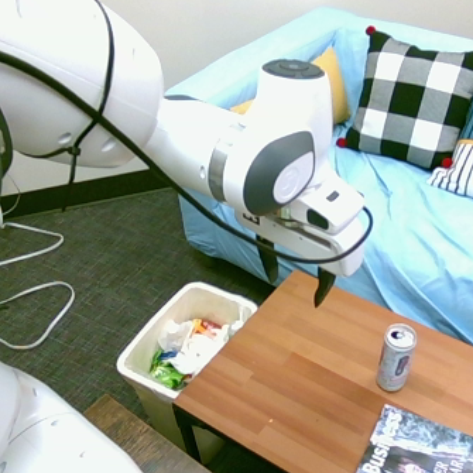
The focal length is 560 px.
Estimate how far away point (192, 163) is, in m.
0.591
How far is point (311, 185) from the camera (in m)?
0.668
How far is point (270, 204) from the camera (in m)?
0.583
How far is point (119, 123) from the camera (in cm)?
35.9
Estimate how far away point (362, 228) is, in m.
0.708
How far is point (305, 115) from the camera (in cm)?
59.2
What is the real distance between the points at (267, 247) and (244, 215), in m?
0.059
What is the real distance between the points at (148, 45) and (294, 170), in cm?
23.7
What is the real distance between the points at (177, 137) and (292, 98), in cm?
12.8
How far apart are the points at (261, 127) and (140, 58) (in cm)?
22.4
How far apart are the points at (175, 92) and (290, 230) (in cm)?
36.7
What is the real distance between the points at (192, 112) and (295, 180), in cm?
13.2
